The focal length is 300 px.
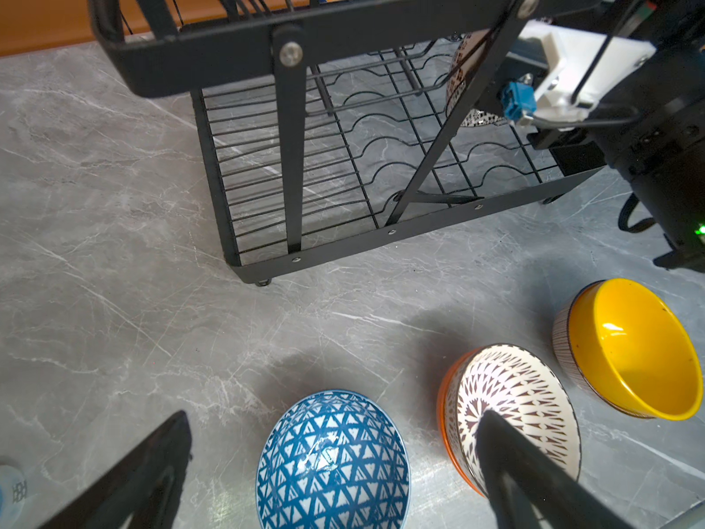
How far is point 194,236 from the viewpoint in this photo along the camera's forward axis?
0.317 metres

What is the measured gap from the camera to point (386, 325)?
31.9 centimetres

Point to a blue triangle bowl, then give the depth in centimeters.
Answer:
(333, 462), 26.7 centimeters

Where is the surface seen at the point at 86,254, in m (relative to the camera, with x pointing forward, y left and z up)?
(0.296, 0.279, 0.010)

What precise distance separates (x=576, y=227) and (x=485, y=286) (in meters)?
0.152

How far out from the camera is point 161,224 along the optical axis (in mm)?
316

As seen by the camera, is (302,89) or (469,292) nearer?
(302,89)

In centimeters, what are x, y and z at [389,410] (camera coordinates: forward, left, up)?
(29.5, -3.5, -13.4)

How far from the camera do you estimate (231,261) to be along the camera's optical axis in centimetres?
24.9

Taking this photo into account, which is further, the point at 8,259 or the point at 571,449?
the point at 8,259

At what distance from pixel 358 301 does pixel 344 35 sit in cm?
24.5

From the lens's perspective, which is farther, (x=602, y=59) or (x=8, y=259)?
(x=8, y=259)

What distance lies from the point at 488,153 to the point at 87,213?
1.581ft

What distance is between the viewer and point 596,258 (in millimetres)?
379

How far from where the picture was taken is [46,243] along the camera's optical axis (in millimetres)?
293

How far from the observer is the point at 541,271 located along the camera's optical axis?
36.4 cm

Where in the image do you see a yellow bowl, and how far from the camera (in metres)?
[636,348], 0.306 metres

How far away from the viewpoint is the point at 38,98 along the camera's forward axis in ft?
1.111

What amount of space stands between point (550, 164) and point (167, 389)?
1.676 feet
